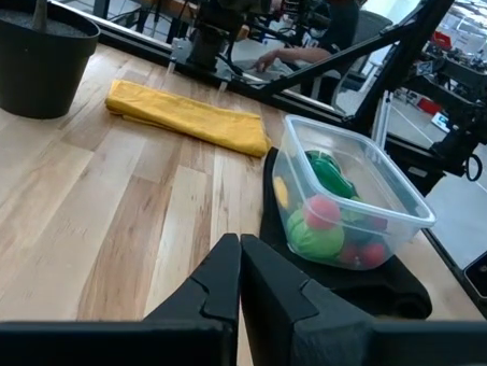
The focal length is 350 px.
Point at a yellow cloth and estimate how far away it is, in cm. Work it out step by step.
Position in the image: (228, 128)
Endpoints: (109, 93), (268, 139)
Size in pixels = √((268 − 109)² + (139 − 93)²) = 166 px
Physical size ≈ 23.2 cm
Distance = focal length × physical size / size in pixels = 350 × 23.2 / 166 = 48.9 cm
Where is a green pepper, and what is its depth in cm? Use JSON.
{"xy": [324, 165], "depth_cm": 34.8}
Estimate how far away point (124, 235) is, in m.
0.292
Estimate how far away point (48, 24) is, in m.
0.386
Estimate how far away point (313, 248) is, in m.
0.323
